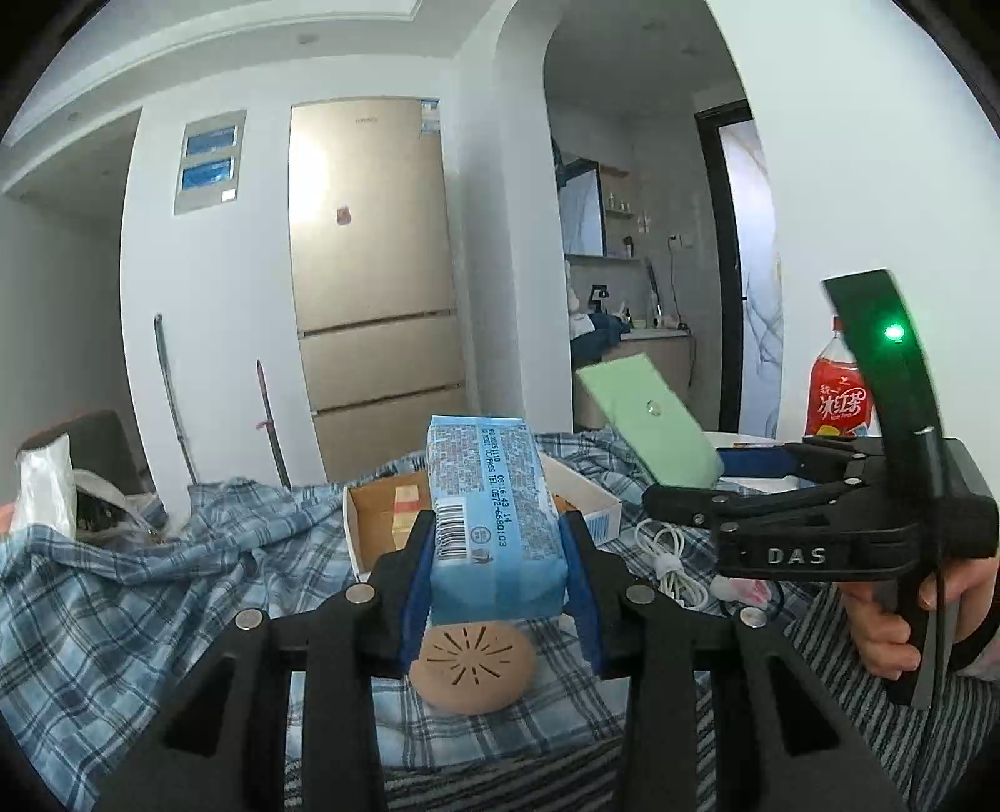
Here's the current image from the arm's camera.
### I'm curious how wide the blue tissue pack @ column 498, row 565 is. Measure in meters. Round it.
Somewhere near 0.04 meters.

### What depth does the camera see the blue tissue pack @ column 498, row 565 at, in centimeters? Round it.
That's 10 centimeters.

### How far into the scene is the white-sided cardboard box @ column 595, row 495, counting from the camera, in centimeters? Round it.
Estimated at 37 centimeters.

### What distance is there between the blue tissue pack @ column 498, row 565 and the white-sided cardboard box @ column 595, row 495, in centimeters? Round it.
It's about 29 centimeters.

